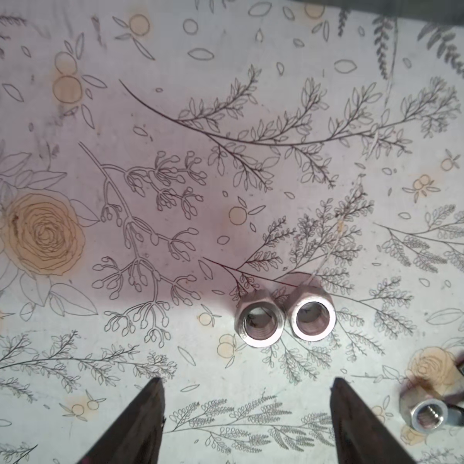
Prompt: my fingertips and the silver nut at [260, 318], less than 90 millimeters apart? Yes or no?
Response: Yes

